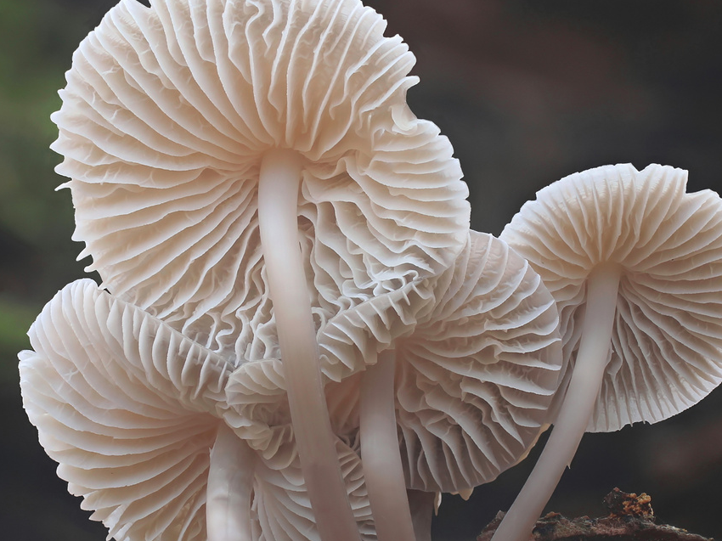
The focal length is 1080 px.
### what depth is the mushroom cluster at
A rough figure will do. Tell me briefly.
Somewhere near 91 millimeters.

